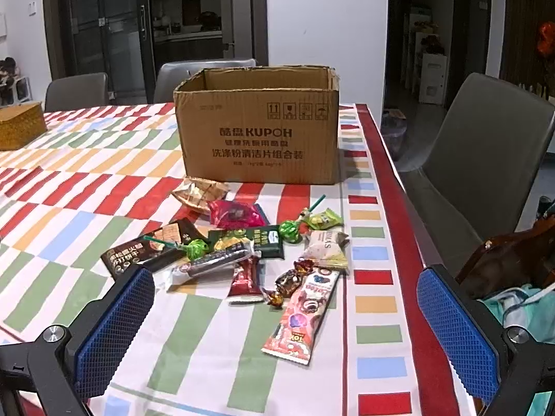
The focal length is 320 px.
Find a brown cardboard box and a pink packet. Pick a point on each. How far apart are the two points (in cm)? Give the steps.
Brown cardboard box: at (265, 123), depth: about 43.5 cm
Pink packet: at (291, 341), depth: about 24.0 cm
Gap across the image: about 20.8 cm
Depth gap = 43.5 - 24.0 = 19.5 cm
Total distance = sqrt(gap across the image^2 + depth gap^2) = sqrt(20.8^2 + 19.5^2) = 28.5 cm
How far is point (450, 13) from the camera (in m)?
2.936
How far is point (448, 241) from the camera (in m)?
0.705
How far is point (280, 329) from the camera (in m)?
0.251
